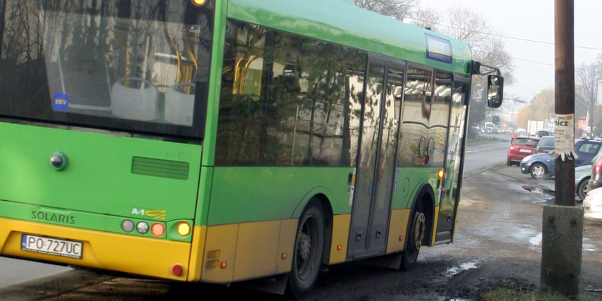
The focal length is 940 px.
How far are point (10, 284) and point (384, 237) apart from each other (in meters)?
4.52

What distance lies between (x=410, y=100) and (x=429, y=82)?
68 cm

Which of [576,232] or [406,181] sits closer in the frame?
[576,232]

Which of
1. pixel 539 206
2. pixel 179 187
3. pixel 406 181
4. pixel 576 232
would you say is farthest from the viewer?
pixel 539 206

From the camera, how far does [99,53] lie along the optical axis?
7356mm

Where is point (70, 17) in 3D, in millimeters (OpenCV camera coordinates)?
(-1815, -1044, 7429)

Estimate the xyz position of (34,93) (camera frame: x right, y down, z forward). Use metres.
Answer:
(-2.12, -0.45, 7.50)

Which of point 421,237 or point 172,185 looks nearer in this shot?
point 172,185

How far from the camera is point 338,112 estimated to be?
9.62 m

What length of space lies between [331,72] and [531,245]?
8.47 m

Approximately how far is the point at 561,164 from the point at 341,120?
262 centimetres

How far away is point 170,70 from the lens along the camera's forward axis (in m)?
7.29

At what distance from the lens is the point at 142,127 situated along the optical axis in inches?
288

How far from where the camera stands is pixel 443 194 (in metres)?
13.3

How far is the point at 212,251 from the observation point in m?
7.40

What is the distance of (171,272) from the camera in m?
7.20

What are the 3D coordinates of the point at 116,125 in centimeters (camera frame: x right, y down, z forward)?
(-144, -19, 735)

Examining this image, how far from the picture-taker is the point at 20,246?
294 inches

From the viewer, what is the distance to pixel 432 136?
12.4m

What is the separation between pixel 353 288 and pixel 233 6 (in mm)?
4309

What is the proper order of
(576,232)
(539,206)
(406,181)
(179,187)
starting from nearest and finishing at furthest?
1. (179,187)
2. (576,232)
3. (406,181)
4. (539,206)

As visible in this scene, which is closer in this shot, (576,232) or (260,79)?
(260,79)

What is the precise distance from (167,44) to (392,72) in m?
4.13
